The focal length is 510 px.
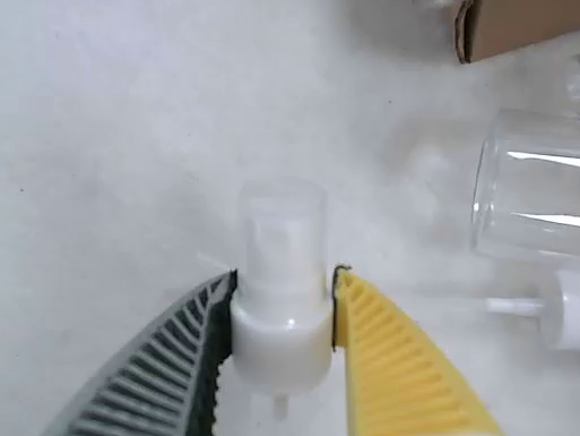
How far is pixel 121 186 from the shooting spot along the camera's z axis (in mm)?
203

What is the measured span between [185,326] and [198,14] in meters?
0.139

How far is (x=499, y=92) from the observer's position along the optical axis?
17.2 cm

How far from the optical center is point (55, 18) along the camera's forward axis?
220 millimetres

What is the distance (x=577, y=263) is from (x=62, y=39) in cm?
21.6

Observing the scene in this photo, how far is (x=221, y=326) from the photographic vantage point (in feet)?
0.392

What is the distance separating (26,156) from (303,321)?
0.523 ft

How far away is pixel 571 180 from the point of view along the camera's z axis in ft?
0.535

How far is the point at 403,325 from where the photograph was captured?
0.368 feet

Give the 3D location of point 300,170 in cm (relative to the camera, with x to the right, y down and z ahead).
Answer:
(0.4, -1.7, 18.6)

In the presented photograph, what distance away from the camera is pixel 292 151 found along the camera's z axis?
187 mm

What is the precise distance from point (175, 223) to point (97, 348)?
56 mm

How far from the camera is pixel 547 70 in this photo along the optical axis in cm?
16.9

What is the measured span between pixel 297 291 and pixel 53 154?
14.6 centimetres

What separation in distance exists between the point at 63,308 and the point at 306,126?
11.9 cm

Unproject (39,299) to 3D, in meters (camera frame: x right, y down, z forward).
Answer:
(-0.101, 0.033, 0.207)

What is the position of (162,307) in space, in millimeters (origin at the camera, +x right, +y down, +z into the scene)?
(-48, 34, 194)

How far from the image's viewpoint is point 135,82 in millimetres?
207
